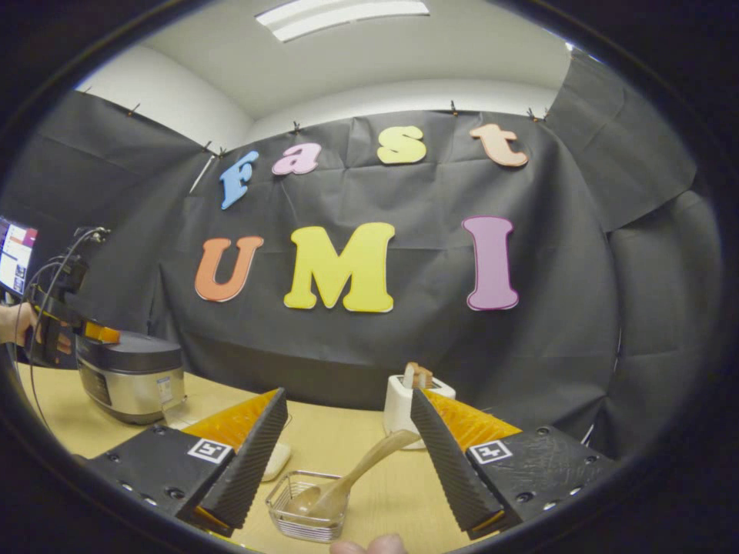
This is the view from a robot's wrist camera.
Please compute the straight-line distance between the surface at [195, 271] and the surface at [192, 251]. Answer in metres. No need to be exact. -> 0.12
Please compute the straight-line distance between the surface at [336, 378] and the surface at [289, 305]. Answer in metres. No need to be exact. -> 0.29
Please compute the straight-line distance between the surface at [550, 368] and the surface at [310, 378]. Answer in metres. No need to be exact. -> 0.68
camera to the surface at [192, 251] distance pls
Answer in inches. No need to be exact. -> 36
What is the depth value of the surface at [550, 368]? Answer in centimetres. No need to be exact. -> 51
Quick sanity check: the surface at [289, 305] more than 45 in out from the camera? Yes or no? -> No
